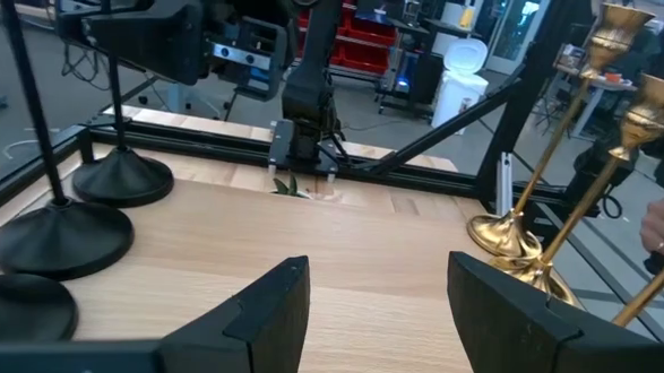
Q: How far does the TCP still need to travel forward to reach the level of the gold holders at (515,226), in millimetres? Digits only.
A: 201
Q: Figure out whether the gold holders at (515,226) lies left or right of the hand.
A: right
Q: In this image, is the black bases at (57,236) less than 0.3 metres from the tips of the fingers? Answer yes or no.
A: Yes
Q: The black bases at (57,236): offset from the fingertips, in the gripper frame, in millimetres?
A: left: 173 / down: 30 / forward: 87
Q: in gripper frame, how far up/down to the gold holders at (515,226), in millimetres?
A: down: 71
